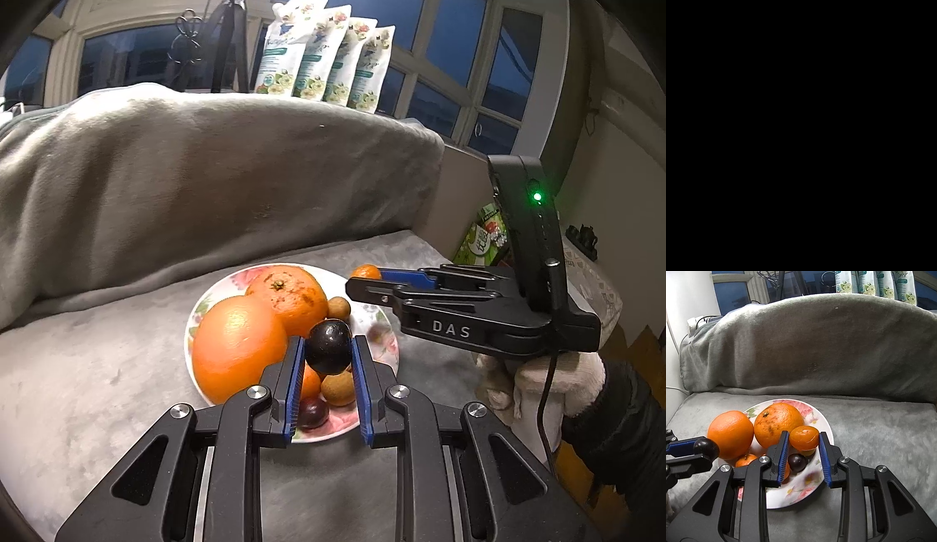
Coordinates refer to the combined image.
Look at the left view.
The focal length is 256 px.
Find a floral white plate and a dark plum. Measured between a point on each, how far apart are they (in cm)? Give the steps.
Floral white plate: pixel (384, 329), depth ≈ 22.9 cm
Dark plum: pixel (328, 346), depth ≈ 11.1 cm
Gap across the image ≈ 5.5 cm
Depth gap = 22.9 − 11.1 = 11.8 cm
Total distance = √(gap across the image² + depth gap²) = √(5.5² + 11.8²) = 13.0 cm
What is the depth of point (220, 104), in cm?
18.1
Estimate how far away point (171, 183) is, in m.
0.191
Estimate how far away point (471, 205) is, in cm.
61.4
